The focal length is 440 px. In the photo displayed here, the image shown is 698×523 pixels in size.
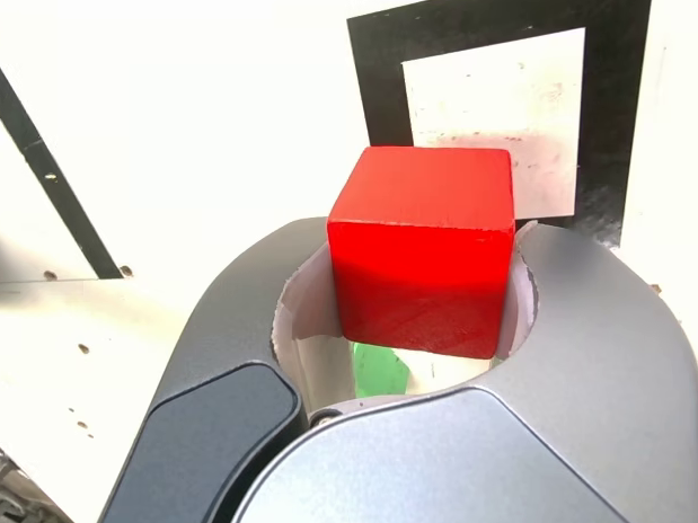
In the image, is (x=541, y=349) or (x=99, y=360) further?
(x=99, y=360)

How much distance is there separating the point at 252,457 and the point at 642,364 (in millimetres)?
58

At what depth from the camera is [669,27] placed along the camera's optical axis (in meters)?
0.14

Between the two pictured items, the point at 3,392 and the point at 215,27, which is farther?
the point at 3,392

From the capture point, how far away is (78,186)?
0.24 metres

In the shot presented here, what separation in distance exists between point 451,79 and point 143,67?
13.2 centimetres

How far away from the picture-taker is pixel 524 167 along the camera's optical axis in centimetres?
17.7

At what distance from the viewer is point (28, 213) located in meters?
0.26

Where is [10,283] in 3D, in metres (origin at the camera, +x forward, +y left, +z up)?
(0.301, 0.236, -0.015)

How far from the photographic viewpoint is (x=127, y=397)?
348mm

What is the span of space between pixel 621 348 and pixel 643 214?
13.6 cm

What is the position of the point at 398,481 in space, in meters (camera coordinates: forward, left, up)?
(0.053, -0.006, -0.026)

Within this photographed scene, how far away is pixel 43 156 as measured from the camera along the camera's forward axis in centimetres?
23.1

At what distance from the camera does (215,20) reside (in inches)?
6.81

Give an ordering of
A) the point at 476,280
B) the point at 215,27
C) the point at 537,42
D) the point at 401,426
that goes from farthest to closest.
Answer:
the point at 215,27
the point at 537,42
the point at 476,280
the point at 401,426

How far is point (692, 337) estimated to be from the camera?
20.0 cm

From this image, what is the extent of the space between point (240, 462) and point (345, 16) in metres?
0.16

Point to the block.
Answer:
[424,249]
